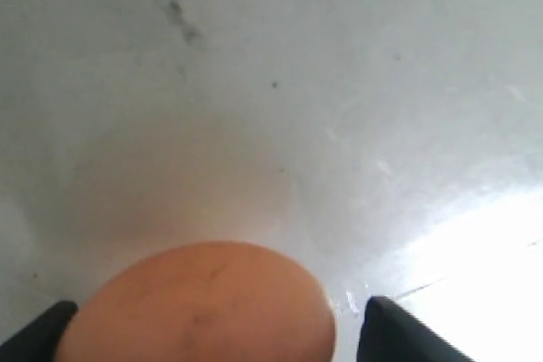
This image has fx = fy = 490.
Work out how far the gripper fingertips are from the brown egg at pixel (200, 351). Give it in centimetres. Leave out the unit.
3.2
